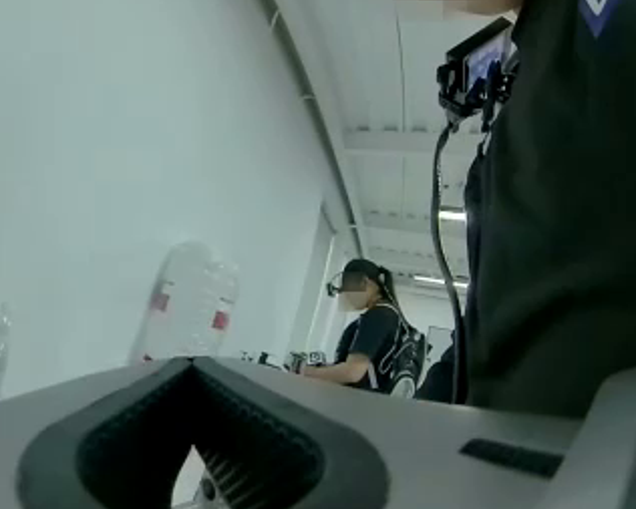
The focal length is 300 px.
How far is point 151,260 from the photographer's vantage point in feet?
3.03

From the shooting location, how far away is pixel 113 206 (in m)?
0.73

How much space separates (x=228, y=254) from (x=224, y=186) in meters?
0.34

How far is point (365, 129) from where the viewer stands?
9.057 feet

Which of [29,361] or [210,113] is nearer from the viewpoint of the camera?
[29,361]

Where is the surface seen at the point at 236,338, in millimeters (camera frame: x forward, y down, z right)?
(1655, 481, -427)

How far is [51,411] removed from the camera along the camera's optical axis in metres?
0.05

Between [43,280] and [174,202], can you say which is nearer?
[43,280]

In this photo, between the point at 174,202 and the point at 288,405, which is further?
the point at 174,202

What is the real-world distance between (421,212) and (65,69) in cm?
409.6

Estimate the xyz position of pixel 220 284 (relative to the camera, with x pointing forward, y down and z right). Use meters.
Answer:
(0.986, 0.107, -0.316)

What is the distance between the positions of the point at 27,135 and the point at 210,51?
89.0 cm

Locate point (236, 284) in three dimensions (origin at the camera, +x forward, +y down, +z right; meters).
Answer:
(1.061, 0.112, -0.280)

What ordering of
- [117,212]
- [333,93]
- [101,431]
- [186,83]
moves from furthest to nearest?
1. [333,93]
2. [186,83]
3. [117,212]
4. [101,431]

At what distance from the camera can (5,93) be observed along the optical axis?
1.153 ft

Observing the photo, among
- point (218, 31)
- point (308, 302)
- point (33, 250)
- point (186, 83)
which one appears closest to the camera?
point (33, 250)

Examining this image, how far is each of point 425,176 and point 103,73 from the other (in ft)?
10.47

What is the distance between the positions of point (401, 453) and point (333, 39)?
7.555ft

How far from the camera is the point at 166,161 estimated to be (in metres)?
0.91

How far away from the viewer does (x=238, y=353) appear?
1.71m

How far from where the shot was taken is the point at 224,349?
1536 millimetres

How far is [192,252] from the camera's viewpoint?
97.8cm

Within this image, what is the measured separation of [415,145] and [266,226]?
64.82 inches
